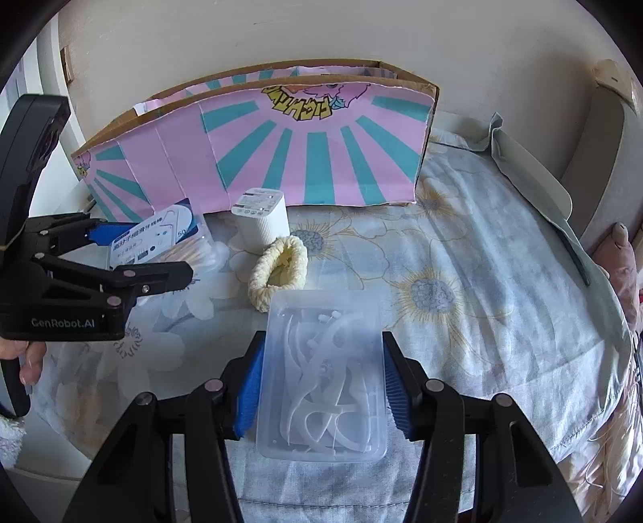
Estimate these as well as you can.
Prompt: From this vantage point, how far off is the surface at <321, 260>? (in millimeters)
Response: Seen from the camera, the surface at <321, 260> lies at a depth of 160 millimeters.

Prompt: What's the camera depth reading for the cardboard box at <281, 152>? (in millimeters)
Response: The camera depth at the cardboard box at <281, 152> is 150 millimeters.

Prompt: what depth is the labelled box at <161, 237> at
(in millimeters)
Response: The camera depth at the labelled box at <161, 237> is 137 millimeters.

Prompt: what is distance between the surface at <142, 355> and the cream scrunchie at <277, 270>
(in millimeters)
Response: A string stretched from the surface at <142, 355> to the cream scrunchie at <277, 270> would measure 106 millimeters.

Prompt: how far away is the surface at <247, 122> from the camera in this shot
(in millimeters)
Response: The estimated depth of the surface at <247, 122> from the camera is 130 millimeters.

Prompt: What's the depth to the cream scrunchie at <277, 270>? (in millimeters)
Response: The image puts the cream scrunchie at <277, 270> at a depth of 149 millimeters.

Prompt: The white charger at <261, 225> — depth? (in millimeters)
Response: Looking through the camera, the white charger at <261, 225> is about 140 millimeters away.

Prompt: delta depth the surface at <142, 355> vs the surface at <390, 389>? (in millimeters)
Response: Relative to the camera, the surface at <142, 355> is deeper than the surface at <390, 389> by 29 millimeters.

